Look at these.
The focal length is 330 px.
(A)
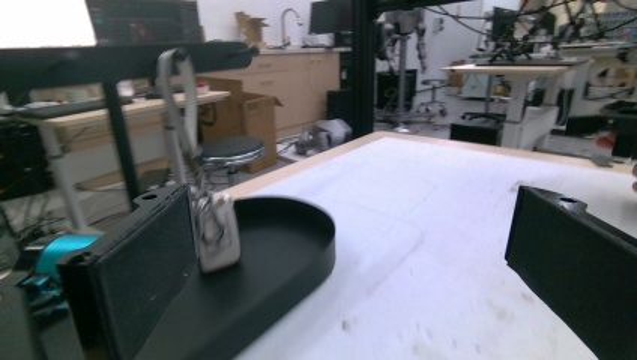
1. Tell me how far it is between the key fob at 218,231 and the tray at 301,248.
about 8.9 cm
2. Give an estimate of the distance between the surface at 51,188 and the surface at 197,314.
about 246.1 cm
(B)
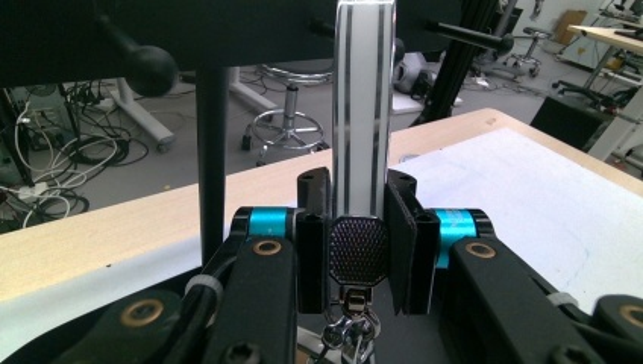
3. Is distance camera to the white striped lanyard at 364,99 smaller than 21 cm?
yes
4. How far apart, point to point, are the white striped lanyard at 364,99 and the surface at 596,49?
about 515.5 cm
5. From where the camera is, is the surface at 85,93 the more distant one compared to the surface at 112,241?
yes
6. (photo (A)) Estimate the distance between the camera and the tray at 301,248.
about 33.1 cm
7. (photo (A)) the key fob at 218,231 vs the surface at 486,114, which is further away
the surface at 486,114
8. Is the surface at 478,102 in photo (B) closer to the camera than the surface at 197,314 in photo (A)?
no
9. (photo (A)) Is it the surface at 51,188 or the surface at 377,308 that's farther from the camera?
the surface at 51,188
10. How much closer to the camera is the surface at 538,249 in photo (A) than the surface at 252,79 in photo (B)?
207.0 cm
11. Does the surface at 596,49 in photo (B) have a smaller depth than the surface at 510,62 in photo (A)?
no
